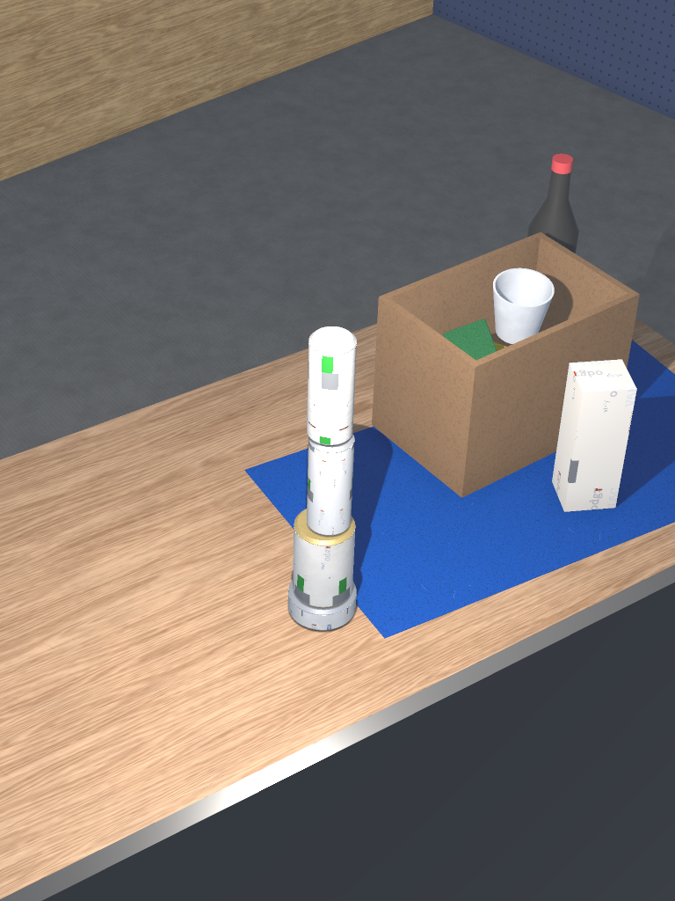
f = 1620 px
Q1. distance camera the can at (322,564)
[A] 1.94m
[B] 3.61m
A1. [A] 1.94m

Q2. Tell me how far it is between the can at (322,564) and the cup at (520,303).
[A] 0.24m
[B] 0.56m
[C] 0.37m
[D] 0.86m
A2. [B] 0.56m

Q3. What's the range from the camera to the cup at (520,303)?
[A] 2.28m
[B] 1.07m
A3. [A] 2.28m

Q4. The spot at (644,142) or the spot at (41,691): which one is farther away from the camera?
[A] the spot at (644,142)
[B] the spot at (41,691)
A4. [A] the spot at (644,142)

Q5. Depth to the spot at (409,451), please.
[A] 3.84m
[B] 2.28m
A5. [B] 2.28m

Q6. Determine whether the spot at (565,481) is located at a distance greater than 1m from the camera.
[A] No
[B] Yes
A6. [B] Yes

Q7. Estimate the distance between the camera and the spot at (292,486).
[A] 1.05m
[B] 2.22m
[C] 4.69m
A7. [B] 2.22m

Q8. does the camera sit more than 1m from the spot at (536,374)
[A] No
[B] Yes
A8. [B] Yes

